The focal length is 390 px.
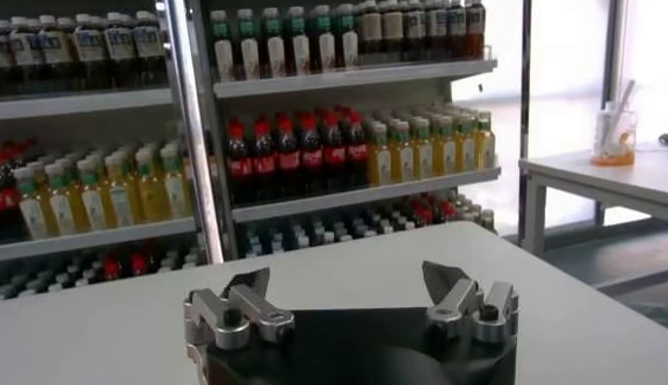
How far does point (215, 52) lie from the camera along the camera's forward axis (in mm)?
1094

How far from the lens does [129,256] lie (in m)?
1.212

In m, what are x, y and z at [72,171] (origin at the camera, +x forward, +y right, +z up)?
(1.083, -0.723, 0.057)

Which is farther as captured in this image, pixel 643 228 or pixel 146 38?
pixel 643 228

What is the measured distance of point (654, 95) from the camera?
2.182 meters

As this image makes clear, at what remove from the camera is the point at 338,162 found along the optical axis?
1.191 m

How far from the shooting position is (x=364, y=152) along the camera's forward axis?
1202mm

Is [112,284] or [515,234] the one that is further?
[515,234]

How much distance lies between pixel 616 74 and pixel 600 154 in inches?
54.55

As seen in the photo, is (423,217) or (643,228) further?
(643,228)

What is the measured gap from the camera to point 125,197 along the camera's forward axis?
3.531 ft

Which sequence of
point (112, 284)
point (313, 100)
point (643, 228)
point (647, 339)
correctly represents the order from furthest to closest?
point (643, 228) → point (313, 100) → point (112, 284) → point (647, 339)

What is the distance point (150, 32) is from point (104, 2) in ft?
1.198

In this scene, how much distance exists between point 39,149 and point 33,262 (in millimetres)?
364

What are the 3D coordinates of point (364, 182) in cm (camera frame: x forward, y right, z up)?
(124.1, 9.5, 3.2)

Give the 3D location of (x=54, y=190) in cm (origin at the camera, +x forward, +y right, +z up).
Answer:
(104.4, -74.4, 0.5)

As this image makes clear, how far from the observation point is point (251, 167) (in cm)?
114.5

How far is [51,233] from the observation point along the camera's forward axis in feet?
3.466

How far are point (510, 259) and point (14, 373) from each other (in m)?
0.616

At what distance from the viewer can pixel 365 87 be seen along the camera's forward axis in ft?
4.925

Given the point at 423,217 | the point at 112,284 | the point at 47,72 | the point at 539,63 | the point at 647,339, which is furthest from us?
the point at 539,63

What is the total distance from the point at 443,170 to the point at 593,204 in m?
1.533

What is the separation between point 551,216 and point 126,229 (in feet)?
7.105
